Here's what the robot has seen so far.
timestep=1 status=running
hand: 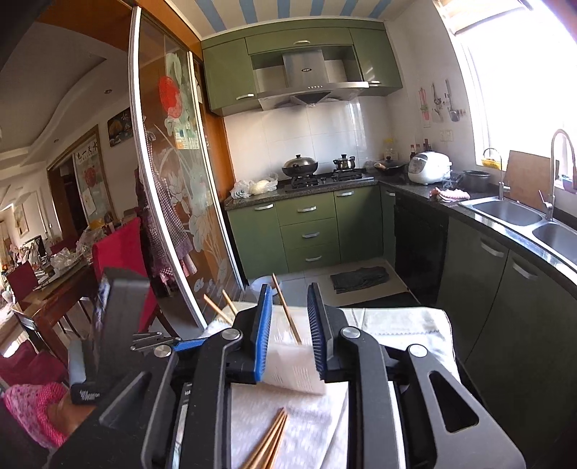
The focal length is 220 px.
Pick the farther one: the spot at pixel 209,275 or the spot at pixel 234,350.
The spot at pixel 209,275.

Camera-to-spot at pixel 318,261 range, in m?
1.93 metres.

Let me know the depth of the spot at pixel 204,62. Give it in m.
1.40 metres.

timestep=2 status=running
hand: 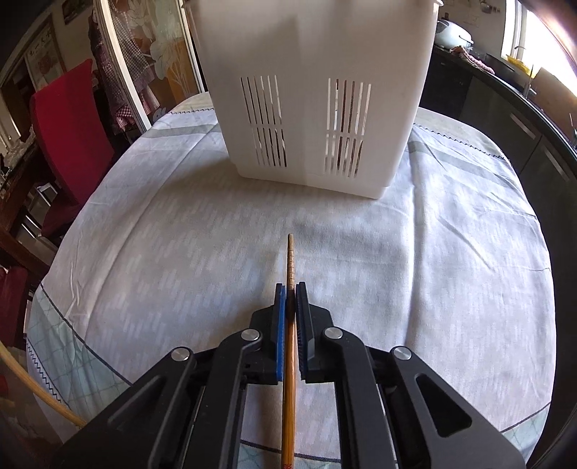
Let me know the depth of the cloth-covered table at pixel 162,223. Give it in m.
0.18 metres.

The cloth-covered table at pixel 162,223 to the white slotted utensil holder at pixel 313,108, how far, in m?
0.15 metres.

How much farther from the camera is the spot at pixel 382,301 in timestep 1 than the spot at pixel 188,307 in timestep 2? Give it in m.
1.36 metres.

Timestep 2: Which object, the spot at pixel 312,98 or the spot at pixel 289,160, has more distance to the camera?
The spot at pixel 289,160.

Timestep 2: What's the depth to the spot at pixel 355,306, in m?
0.13 metres.

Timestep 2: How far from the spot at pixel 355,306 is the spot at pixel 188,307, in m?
0.11 metres.

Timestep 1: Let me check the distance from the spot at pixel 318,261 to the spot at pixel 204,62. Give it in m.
2.09 metres.

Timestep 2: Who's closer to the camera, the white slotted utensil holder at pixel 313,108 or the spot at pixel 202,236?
The white slotted utensil holder at pixel 313,108.

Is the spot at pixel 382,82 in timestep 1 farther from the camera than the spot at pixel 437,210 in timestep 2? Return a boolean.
True

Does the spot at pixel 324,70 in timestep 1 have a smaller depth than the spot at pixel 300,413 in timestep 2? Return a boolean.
False

